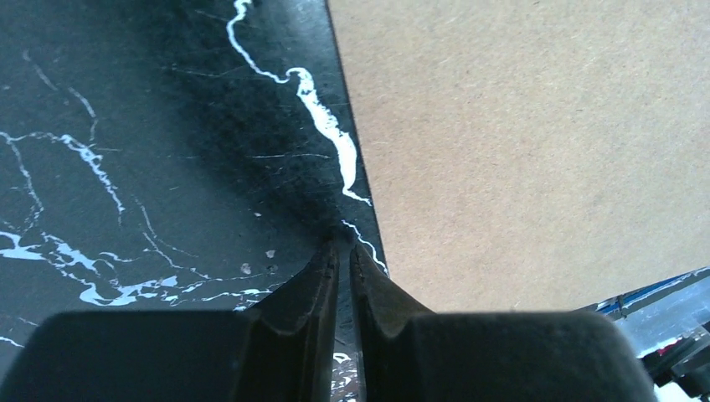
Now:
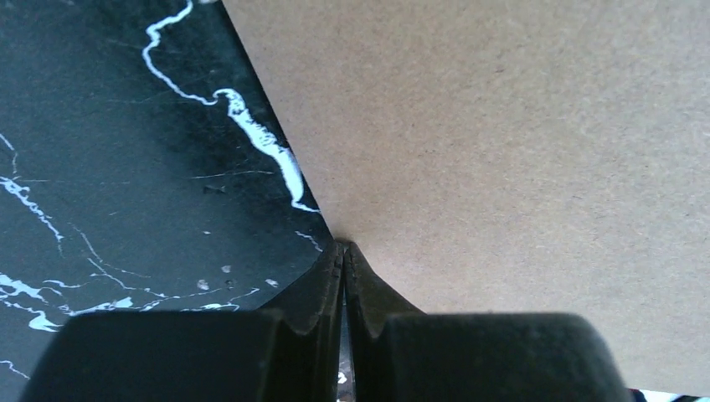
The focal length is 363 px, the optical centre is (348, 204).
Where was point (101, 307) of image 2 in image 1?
[146, 285]
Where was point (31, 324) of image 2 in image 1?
[81, 296]
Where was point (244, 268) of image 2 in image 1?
[287, 254]
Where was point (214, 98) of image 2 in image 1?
[286, 76]
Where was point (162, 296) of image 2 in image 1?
[206, 277]
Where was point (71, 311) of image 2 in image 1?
[120, 285]
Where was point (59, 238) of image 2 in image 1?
[120, 210]
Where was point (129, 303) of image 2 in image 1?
[174, 282]
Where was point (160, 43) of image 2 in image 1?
[245, 16]
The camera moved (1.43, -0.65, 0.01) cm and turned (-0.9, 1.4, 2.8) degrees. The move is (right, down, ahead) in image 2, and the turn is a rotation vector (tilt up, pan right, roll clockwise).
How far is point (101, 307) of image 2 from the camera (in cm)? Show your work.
Same point in image 1: (146, 285)
Lens distortion: small
Corrected for the turn = (146, 285) rotated by (0.9, -1.4, -2.8) degrees = (139, 290)
Shift in x = 139 - 101 = 38 px
Pixels from centre = 139 - 348 = -209 px
Depth = (focal length * move right - pixels from centre * move ahead) / shift = (363 * 1.43 - (-209) * 0.01) / 38 = (519.09 - (-2.09)) / 38 = 521.18 / 38 = 13.7 cm
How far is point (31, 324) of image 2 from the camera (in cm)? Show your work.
Same point in image 1: (81, 296)
Lens distortion: small
Corrected for the turn = (81, 296) rotated by (0.9, -1.4, -2.8) degrees = (73, 305)
Shift in x = 73 - 31 = 42 px
Pixels from centre = 73 - 348 = -275 px
Depth = (focal length * move right - pixels from centre * move ahead) / shift = (363 * 1.43 - (-275) * 0.01) / 42 = (519.09 - (-2.75)) / 42 = 521.84 / 42 = 12.4 cm
